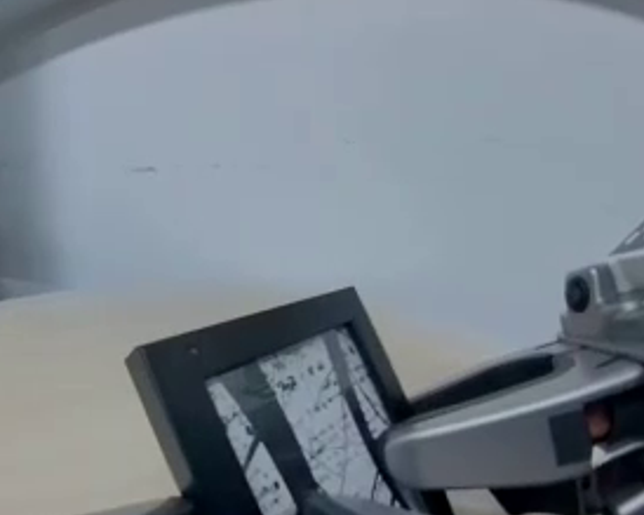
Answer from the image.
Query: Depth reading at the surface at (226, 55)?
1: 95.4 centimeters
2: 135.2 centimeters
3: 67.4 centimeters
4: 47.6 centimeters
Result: 3
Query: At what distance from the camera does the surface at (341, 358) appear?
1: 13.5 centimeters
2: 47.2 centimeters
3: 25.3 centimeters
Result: 1
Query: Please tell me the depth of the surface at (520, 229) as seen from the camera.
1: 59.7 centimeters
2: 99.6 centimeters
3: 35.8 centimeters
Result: 1
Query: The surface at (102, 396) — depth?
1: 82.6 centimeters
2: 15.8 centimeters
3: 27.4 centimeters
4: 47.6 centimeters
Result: 3
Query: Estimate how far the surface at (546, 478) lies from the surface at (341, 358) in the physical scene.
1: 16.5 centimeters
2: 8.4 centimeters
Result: 2
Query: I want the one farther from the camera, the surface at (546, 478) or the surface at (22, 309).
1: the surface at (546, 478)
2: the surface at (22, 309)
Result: 2
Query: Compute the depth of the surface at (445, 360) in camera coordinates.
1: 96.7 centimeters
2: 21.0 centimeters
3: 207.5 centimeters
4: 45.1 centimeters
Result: 4
